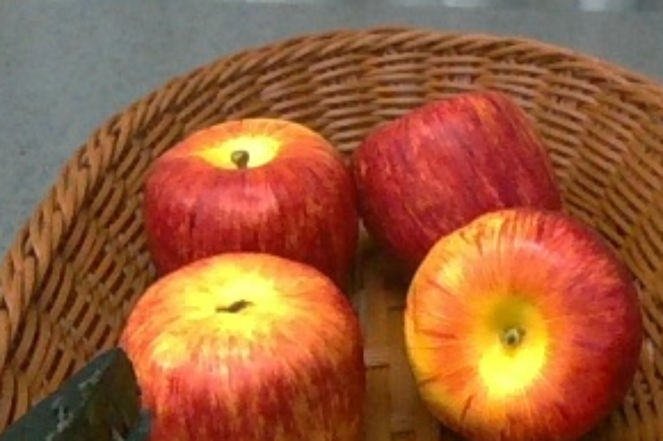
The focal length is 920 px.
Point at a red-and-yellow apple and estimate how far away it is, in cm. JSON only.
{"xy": [456, 158], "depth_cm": 29.9}
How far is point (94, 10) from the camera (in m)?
0.63
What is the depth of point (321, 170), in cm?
29.9
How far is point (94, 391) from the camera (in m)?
0.09
